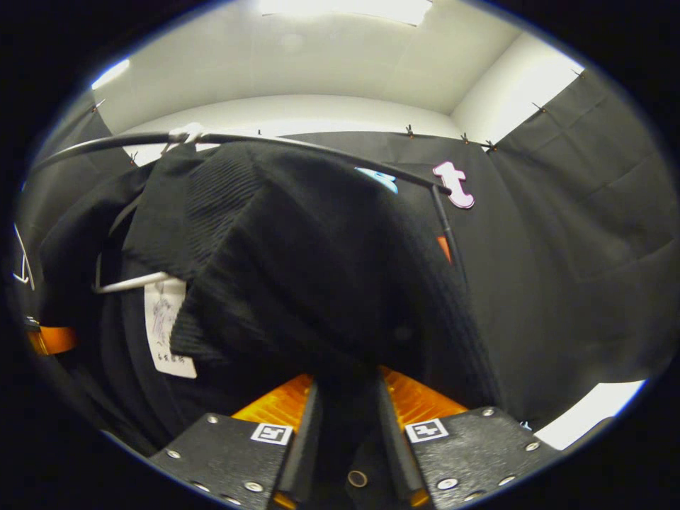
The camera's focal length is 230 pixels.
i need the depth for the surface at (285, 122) Maybe 65.1 inches.
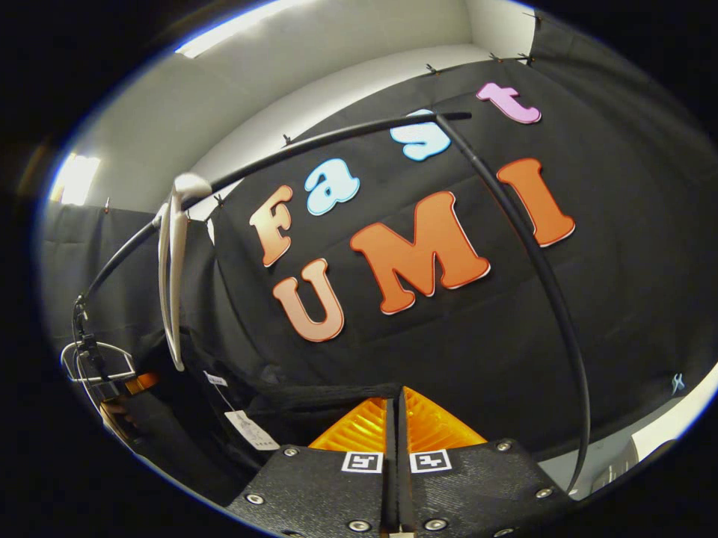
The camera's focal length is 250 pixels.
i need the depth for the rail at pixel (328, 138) Maybe 9.8 inches.
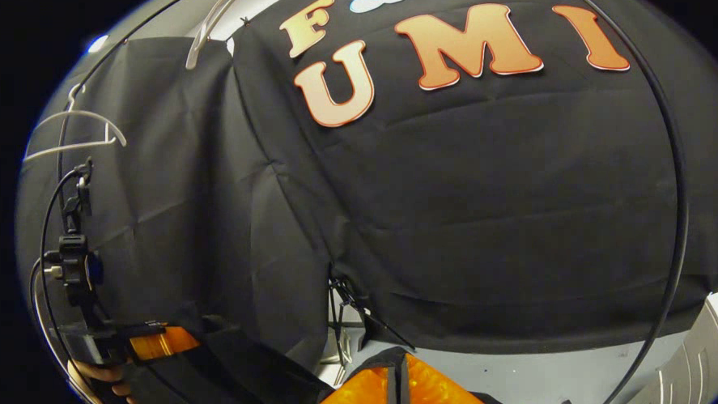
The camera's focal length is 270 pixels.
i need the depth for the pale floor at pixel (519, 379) Maybe 27.0 inches.
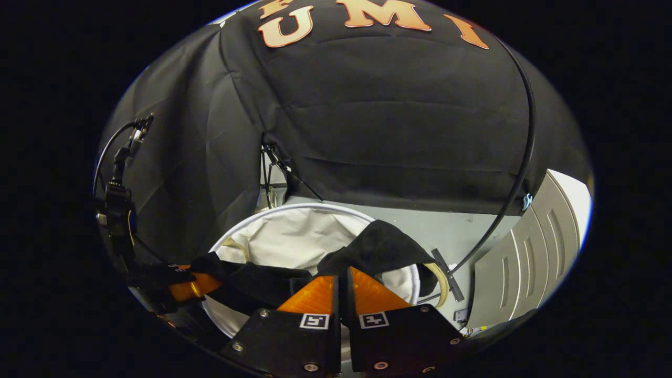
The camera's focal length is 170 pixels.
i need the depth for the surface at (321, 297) Maybe 3.6 inches.
